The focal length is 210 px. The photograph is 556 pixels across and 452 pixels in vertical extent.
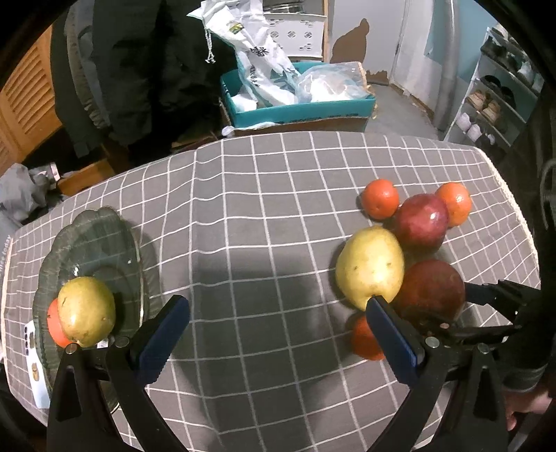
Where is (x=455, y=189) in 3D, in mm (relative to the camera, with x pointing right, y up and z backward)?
(232, 59, -199)

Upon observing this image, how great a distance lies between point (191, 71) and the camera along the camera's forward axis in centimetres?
37.7

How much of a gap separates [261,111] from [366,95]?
10.45 inches

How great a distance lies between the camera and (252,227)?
0.700 feet

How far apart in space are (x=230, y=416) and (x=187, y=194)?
227 millimetres

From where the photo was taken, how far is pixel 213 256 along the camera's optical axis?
19.0cm

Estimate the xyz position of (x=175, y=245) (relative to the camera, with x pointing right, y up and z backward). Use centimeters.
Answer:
(-10.2, -1.1, -19.9)

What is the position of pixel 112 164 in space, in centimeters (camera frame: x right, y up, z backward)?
(-58.6, 24.8, -56.2)

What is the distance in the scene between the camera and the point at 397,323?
0.250 ft

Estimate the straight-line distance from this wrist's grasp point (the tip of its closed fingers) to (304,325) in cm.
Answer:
6.7

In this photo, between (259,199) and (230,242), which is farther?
(259,199)

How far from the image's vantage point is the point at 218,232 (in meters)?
0.203

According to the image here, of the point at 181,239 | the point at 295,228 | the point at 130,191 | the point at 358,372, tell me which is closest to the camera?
the point at 358,372

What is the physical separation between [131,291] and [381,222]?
11.87 inches

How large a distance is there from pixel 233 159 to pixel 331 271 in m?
0.177

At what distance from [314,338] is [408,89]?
76.29 inches

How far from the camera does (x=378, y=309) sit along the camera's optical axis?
0.298 feet

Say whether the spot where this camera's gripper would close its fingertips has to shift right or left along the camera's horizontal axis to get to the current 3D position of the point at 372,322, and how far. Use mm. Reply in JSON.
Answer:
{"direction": "right", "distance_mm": 50}

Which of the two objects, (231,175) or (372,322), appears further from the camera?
(231,175)

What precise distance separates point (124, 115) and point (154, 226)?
0.350 m

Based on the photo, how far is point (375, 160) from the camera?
0.898 ft

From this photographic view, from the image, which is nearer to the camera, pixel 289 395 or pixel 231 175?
pixel 289 395

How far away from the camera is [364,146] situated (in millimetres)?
275

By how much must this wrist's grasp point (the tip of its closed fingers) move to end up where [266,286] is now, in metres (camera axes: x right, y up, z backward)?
(-0.009, -0.011, -0.056)

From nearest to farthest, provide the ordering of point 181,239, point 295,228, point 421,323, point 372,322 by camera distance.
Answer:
point 372,322 → point 421,323 → point 181,239 → point 295,228

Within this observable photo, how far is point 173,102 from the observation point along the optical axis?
0.448 metres

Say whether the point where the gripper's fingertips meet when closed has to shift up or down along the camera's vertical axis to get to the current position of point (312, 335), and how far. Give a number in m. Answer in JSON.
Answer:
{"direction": "down", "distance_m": 0.053}
